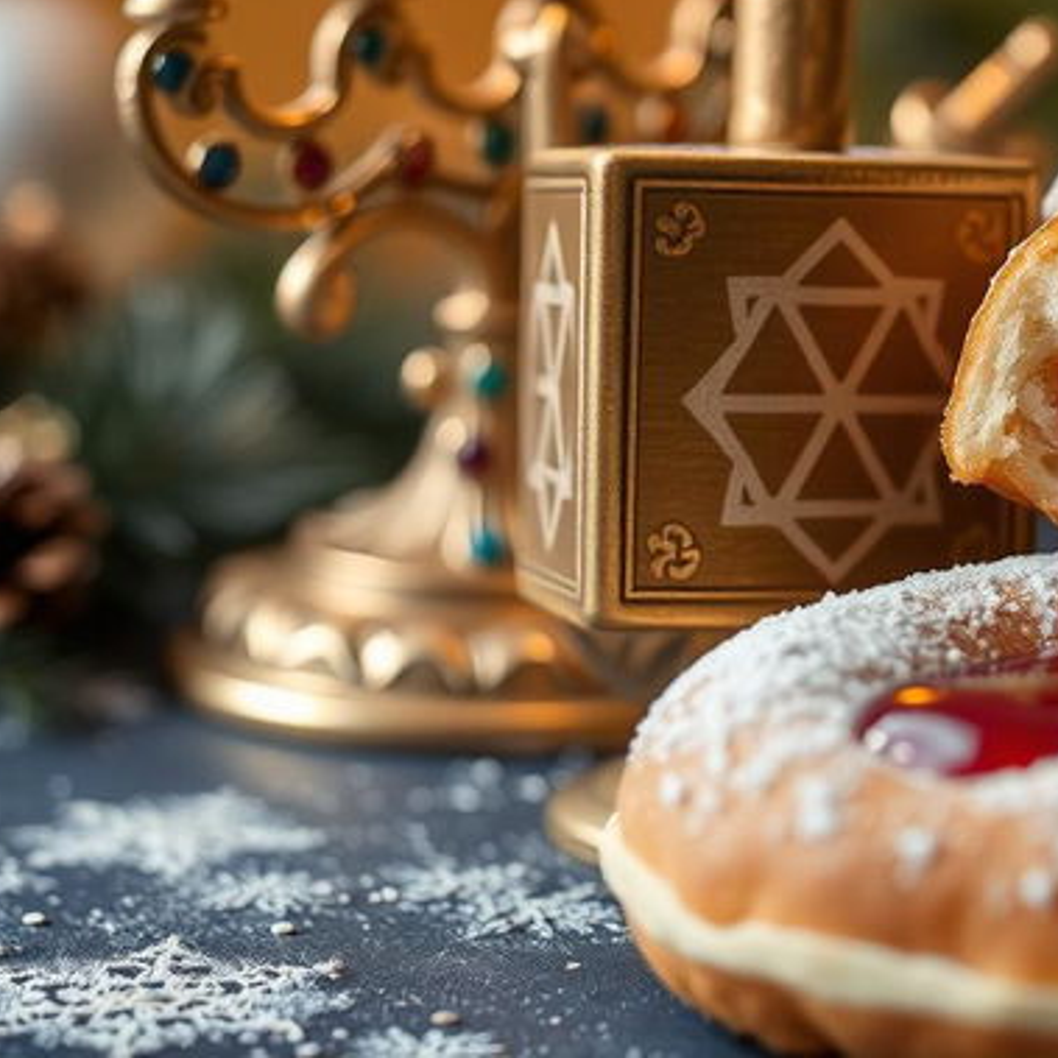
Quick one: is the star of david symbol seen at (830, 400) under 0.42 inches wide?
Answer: no
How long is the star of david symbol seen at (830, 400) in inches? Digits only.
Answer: 1.4
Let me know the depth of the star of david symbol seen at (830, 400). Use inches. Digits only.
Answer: 14.6
